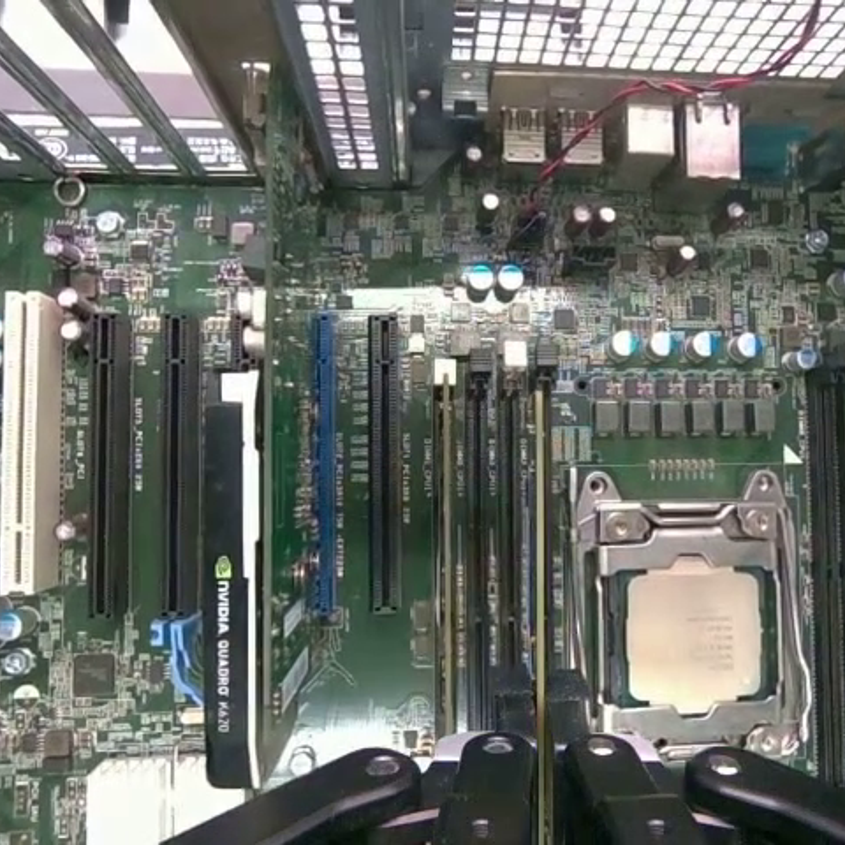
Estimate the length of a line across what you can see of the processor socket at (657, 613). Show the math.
Actual size ≈ 7.5 cm
Edges: (571, 613), (798, 613)
Size in pixels = 798 − 571 = 227 px
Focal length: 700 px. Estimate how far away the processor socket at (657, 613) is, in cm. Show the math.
Distance from the camera = focal length × actual size / size in pixels = 700 × 7.5 / 227 = 23.1 cm
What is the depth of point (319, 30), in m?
0.142
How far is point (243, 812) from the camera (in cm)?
9.2
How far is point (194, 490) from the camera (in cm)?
21.3
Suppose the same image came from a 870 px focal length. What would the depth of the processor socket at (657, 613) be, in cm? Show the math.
Distance from the camera = focal length × actual size / size in pixels = 870 × 7.5 / 227 = 28.7 cm
